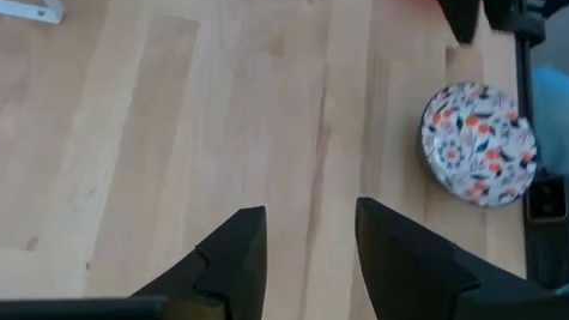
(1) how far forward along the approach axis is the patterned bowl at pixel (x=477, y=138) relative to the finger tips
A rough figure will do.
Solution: 29 cm
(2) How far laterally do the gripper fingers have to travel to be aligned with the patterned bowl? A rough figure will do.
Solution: right: 20 cm
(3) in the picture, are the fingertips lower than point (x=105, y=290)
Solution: no
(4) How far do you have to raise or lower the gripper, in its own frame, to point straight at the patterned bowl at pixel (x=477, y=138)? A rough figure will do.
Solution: down: 8 cm
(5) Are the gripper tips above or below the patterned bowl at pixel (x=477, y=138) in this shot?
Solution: below
